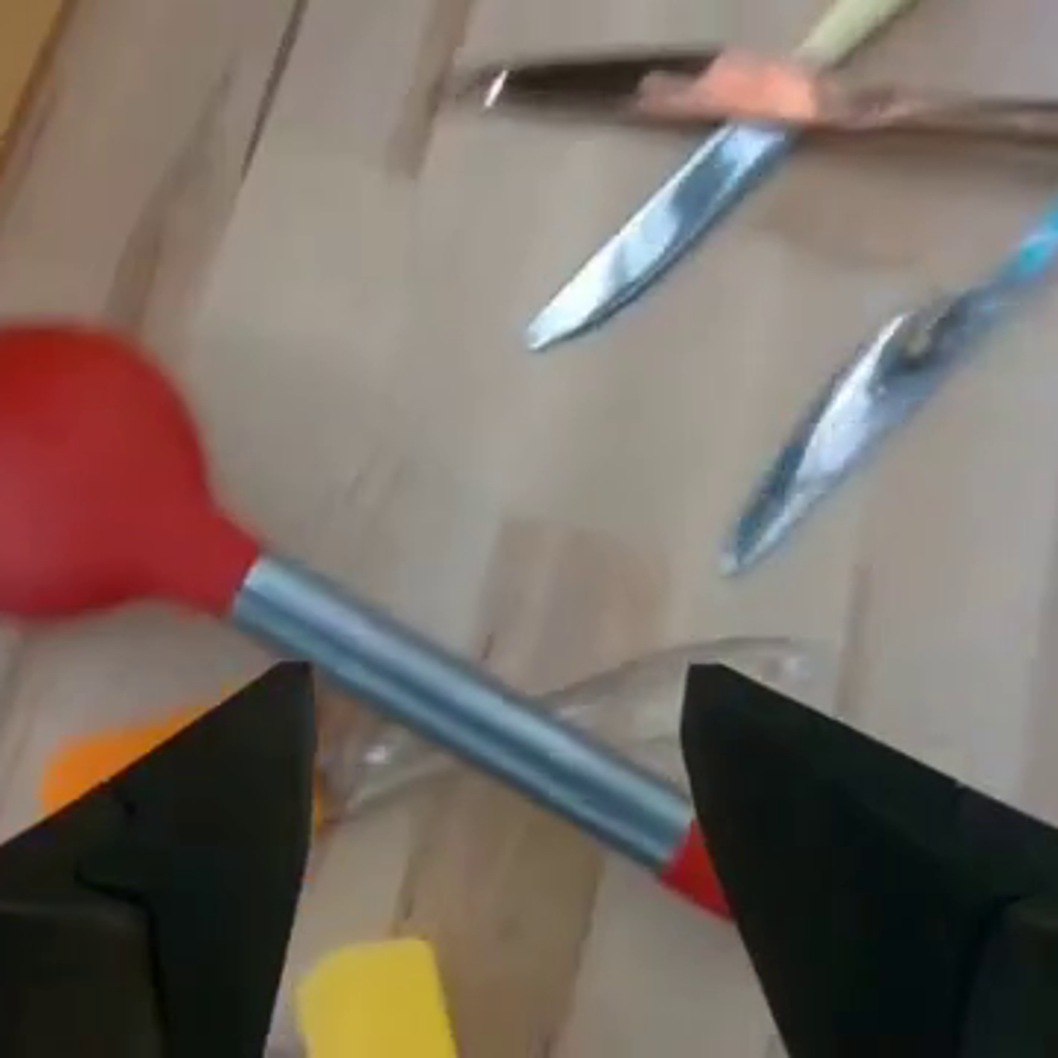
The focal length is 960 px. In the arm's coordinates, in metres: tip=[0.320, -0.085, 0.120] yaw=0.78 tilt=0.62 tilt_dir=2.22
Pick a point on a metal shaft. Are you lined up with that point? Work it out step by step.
Metal shaft: at (439, 700)
Going straight down, the gripper lands at: (426, 747)
Offset right in the picture ~ 0.001 m
Offset up in the picture ~ 0.008 m
Picture right, in the arm's axes = (cos(yaw), sin(yaw)) = (cos(0.78), sin(0.78)) = (0.711, 0.703)
Picture up, in the arm's axes = (-sin(yaw), cos(yaw)) = (-0.703, 0.711)
Move = offset right * picture right + offset up * picture up = 0.001 * (0.711, 0.703) + 0.008 * (-0.703, 0.711) = (-0.005, 0.006) m
Target = tip + move = (0.320, -0.085) + (-0.005, 0.006) = (0.315, -0.079) m
Distance to move = sqrt((-0.005)**2 + 0.006**2) = 0.008 m
Lined up (within 0.02 m)? 0.008 < 0.02, so yes
